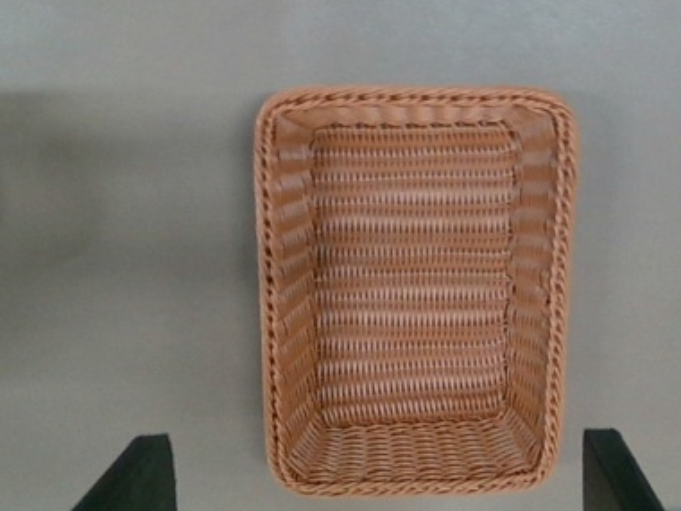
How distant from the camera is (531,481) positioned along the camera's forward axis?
0.607 meters

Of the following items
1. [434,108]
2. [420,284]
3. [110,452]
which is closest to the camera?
[434,108]

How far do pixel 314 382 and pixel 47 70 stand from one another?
34.4 centimetres

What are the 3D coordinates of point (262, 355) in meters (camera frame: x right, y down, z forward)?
(-0.061, 0.080, 0.583)

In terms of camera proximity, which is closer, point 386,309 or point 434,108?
point 434,108

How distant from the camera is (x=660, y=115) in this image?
544mm

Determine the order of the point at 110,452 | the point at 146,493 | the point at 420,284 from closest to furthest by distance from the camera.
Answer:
the point at 146,493
the point at 420,284
the point at 110,452

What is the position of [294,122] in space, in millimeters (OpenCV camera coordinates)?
(-35, -105, 547)

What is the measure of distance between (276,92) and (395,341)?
239mm

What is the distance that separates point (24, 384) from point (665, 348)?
570 millimetres

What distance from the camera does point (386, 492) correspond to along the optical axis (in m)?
0.612

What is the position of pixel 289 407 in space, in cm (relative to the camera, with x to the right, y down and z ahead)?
(-4.2, 13.0, 62.0)

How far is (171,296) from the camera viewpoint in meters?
0.623

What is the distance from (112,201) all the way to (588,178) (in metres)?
0.401

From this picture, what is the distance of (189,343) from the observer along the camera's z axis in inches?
24.97

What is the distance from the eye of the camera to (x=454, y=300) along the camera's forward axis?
60.8 cm

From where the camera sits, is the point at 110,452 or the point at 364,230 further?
the point at 110,452

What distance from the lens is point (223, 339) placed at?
0.631 m

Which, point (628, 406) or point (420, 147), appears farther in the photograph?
point (628, 406)

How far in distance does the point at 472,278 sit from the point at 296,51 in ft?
0.795

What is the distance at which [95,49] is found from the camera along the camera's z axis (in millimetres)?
566

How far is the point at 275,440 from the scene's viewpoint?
1.997 feet

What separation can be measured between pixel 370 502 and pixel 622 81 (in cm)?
44.3
